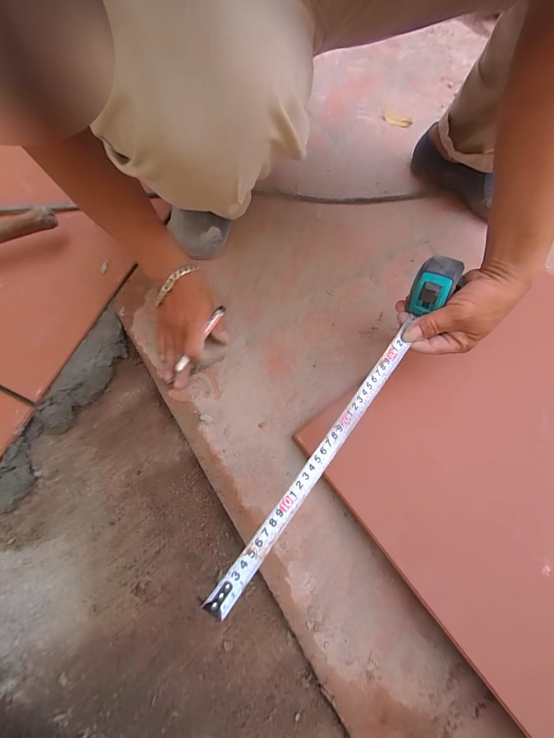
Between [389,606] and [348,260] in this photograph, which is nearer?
[389,606]

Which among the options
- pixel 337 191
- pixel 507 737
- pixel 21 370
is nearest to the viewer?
pixel 507 737

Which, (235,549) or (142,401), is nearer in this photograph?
(235,549)

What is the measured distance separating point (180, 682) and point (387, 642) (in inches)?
9.86

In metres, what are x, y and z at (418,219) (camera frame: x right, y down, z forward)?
(0.252, -0.267, 0.556)

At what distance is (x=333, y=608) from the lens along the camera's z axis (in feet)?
1.235

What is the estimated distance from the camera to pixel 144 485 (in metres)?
0.433

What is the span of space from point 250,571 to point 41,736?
13.98 inches

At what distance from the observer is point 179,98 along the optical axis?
0.541 ft

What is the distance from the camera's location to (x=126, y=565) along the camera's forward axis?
1.328 feet

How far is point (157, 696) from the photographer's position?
365 mm

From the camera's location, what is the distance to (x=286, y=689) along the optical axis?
36.7cm

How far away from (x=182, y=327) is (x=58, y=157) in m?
0.220

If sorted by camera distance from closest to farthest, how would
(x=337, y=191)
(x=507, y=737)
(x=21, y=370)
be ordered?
(x=507, y=737) → (x=21, y=370) → (x=337, y=191)

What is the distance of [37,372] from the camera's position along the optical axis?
500 millimetres

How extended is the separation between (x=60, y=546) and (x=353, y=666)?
38.9 cm

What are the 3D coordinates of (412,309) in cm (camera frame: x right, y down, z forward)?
(16.2, -7.2, 37.4)

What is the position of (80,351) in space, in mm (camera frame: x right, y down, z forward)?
(-291, -25, 461)

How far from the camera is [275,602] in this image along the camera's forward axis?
0.390 metres

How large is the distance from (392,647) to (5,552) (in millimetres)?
499

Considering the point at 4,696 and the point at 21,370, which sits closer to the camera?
the point at 4,696

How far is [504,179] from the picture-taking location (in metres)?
0.306

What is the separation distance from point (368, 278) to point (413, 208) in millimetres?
171
